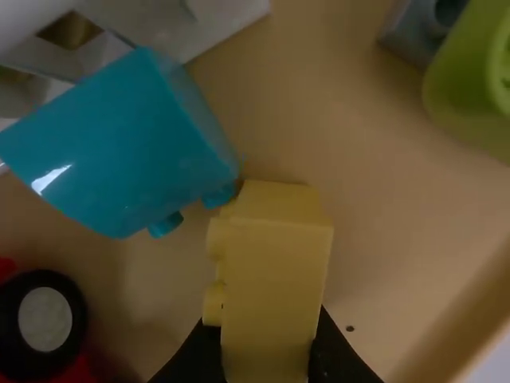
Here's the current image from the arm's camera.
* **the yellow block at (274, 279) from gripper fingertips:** 4.0 centimeters
